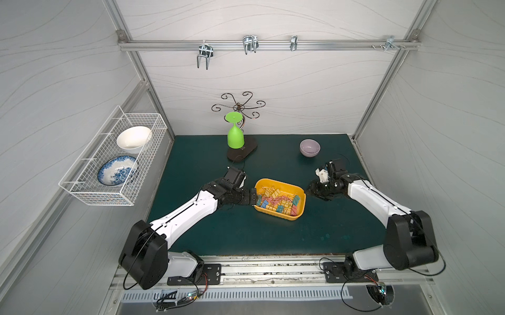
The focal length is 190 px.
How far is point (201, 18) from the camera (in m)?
0.773
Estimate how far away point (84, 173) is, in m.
0.586
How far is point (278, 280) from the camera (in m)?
0.738
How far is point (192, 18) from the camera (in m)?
0.771
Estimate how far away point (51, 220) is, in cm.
49.8
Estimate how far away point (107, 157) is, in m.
0.680
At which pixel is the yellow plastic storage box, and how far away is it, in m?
(286, 201), 0.906 m
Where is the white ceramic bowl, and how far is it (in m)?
(132, 142), 0.726 m
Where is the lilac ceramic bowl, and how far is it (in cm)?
(309, 147), 114.5 cm
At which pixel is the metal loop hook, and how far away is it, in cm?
(251, 42), 78.4 cm
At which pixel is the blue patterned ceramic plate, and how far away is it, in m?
(120, 169), 0.666 m
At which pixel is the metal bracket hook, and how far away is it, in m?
(390, 43), 0.787 m
